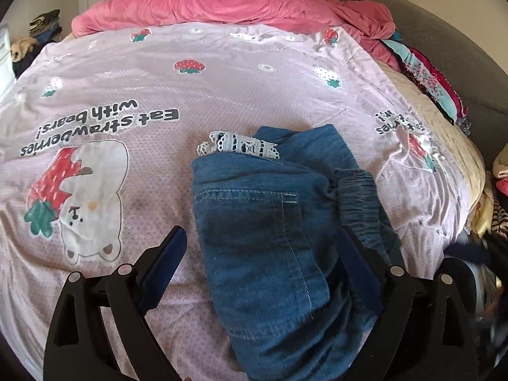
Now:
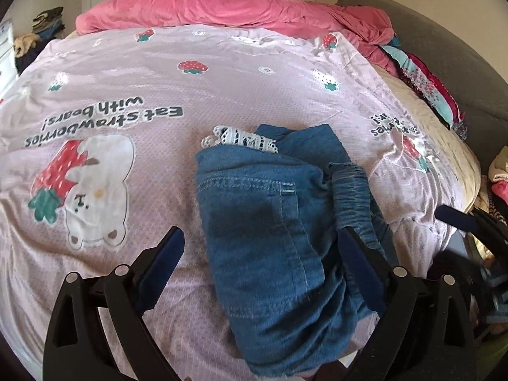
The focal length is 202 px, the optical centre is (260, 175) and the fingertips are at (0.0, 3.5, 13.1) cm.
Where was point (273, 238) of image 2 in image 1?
[275, 255]
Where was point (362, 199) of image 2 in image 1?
[370, 210]
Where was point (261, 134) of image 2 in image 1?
[261, 138]
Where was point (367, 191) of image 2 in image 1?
[375, 200]
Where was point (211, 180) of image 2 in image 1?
[207, 192]
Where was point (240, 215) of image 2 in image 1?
[238, 230]
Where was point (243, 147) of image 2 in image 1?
[241, 154]
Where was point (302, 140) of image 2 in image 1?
[305, 142]
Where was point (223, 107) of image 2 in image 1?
[221, 108]
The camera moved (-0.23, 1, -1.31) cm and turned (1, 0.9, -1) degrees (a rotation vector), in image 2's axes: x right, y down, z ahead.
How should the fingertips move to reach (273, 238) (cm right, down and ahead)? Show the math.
In image 1: (275, 255)
Lens distortion: too large to triangulate
Depth: about 12.8 cm
Right of the camera = (x - centre x) * depth / focal length = (273 - 260) * 12.8 / 202 = 0.8 cm
Down from the camera = (y - centre y) * depth / focal length = (238 - 175) * 12.8 / 202 = 4.0 cm
Offset = (right, down, depth) - fingertips = (0.8, 4.0, 12.8) - (0.0, 3.5, 13.1) = (0.8, 0.5, -0.3) cm
Would closing now pinch that exact spot? yes
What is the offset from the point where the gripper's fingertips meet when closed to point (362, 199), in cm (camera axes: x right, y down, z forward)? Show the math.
In image 1: (370, 210)
Lens distortion: too large to triangulate
Depth: about 14.5 cm
Right of the camera: about 8.1 cm
Down from the camera: about 1.9 cm
Offset = (right, down, depth) - fingertips = (8.1, 1.9, 14.5) - (0.0, 3.5, 13.1) = (8.1, -1.6, 1.4) cm
Would closing now pinch that exact spot? no
